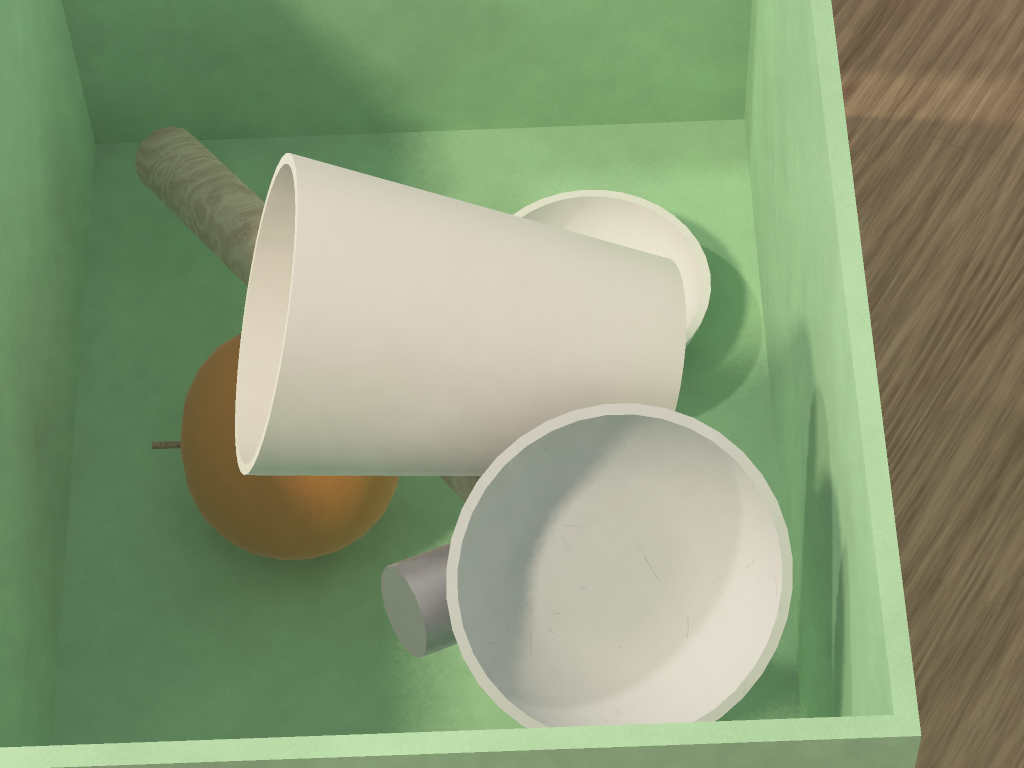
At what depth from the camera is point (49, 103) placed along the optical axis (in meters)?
0.97

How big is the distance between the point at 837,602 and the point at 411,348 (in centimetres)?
14.8

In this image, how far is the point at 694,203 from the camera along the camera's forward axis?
1042 millimetres

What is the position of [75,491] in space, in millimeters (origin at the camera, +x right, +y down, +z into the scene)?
(-153, 38, 978)

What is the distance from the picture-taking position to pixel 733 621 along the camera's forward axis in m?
0.77

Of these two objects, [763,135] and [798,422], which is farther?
[763,135]

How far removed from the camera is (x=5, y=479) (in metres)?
0.86

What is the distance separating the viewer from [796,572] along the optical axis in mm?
919

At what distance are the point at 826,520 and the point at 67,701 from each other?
0.27m

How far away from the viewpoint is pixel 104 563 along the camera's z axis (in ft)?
3.15

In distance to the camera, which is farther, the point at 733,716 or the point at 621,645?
the point at 733,716

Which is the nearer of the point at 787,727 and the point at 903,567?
the point at 787,727

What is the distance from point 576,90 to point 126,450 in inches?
8.57

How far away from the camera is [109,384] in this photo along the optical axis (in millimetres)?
1003

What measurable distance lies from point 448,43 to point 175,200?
0.402 ft

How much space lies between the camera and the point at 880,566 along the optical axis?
0.70 metres

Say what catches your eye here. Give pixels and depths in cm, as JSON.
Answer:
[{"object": "bowl", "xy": [619, 571], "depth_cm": 77.4}]

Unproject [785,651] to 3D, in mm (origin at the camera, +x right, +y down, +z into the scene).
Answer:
(92, 90, 934)
